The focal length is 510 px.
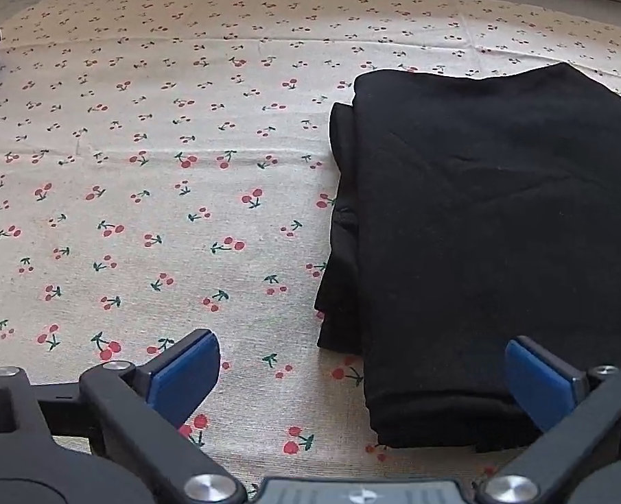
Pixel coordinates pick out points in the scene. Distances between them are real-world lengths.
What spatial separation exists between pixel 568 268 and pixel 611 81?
317mm

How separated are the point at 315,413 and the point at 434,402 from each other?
0.189ft

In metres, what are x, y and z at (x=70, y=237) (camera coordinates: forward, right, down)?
(0.299, -0.153, -0.007)

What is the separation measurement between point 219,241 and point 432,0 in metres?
0.459

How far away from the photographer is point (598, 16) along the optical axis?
0.581 metres

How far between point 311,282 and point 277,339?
0.038 m

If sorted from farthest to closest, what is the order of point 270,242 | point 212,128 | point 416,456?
1. point 212,128
2. point 270,242
3. point 416,456

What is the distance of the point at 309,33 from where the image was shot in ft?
1.598

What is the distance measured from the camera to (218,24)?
51.1 cm

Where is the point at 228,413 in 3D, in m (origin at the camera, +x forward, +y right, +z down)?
(0.219, -0.037, 0.072)

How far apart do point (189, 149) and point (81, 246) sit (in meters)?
0.109

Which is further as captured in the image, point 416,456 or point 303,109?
point 303,109

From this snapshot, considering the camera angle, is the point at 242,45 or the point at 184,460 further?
the point at 242,45

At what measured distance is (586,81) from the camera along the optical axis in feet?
1.188

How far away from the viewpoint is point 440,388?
0.187m

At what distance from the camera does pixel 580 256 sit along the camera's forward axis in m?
0.242

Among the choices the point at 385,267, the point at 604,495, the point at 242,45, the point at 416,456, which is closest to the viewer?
the point at 604,495

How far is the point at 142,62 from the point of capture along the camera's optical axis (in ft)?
1.502

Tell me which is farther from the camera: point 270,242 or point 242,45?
point 242,45

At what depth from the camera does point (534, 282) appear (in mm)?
232

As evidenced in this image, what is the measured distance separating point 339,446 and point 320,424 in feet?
0.044

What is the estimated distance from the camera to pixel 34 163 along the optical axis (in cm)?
35.5

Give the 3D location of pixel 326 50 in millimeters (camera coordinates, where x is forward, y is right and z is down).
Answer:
(462, 13, -192)
